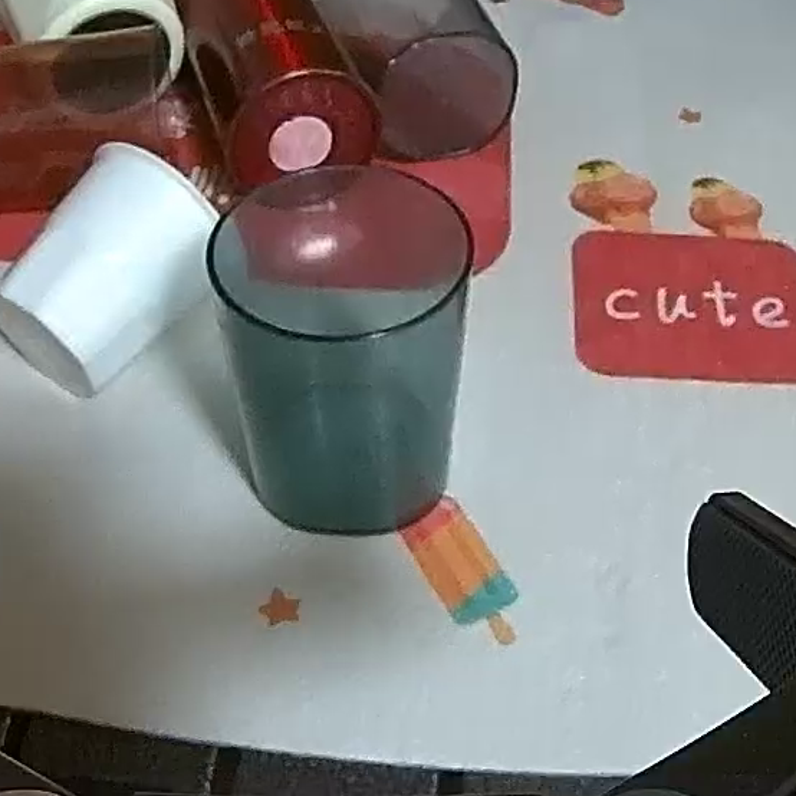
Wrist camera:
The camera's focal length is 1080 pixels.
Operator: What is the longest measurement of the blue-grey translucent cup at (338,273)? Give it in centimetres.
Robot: ~10.6cm.
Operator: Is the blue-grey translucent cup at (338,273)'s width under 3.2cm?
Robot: No.
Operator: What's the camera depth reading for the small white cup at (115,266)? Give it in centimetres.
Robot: ~33.4cm.
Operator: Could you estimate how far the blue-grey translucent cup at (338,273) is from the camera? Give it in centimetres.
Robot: ~27.9cm.
